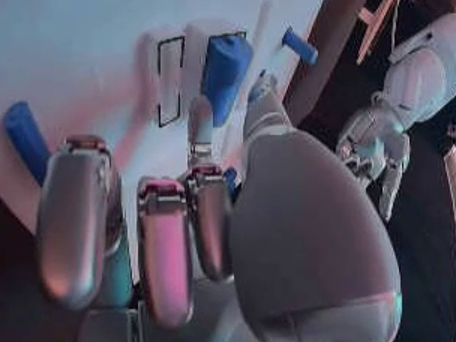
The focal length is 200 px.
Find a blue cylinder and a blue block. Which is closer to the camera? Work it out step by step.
Blue cylinder: pixel (299, 45), depth ~ 21.3 cm
Blue block: pixel (227, 56), depth ~ 12.3 cm
Comparison: 12.3 < 21.3
Answer: blue block
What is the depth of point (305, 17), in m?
0.245
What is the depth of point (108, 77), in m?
0.097
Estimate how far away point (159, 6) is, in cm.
9.9
